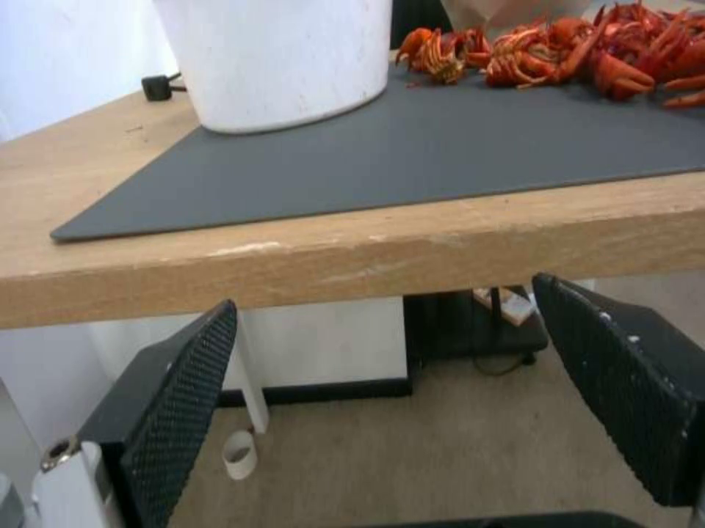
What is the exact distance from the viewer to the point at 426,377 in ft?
3.649

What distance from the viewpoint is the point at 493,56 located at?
0.940 feet

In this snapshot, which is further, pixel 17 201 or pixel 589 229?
pixel 17 201

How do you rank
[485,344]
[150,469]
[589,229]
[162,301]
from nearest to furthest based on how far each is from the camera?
1. [150,469]
2. [589,229]
3. [162,301]
4. [485,344]

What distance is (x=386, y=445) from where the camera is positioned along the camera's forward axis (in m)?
0.970

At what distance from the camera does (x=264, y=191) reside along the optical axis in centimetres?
19.7

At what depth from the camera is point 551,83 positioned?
271 mm

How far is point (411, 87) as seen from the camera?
33.9cm

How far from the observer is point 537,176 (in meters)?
0.161

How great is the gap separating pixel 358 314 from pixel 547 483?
56.3 centimetres

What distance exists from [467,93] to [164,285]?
24.8 centimetres

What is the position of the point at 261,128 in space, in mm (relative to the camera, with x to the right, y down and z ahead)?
(-74, -84, 288)

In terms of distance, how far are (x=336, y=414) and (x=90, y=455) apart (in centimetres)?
103.6

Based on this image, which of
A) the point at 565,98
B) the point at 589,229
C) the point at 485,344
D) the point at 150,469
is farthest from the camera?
the point at 485,344

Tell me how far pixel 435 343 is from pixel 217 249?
3.360ft

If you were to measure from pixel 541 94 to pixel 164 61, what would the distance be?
745 mm

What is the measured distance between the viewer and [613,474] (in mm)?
847

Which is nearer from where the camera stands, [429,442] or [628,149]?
[628,149]

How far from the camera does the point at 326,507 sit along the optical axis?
87.6 cm

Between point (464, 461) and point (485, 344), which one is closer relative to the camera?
point (464, 461)

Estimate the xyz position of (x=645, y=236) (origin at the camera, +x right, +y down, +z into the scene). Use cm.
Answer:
(11.0, -0.8, 13.1)

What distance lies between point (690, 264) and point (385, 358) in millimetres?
933

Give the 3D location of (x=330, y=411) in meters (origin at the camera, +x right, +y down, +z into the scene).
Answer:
(-0.066, 0.328, 1.068)
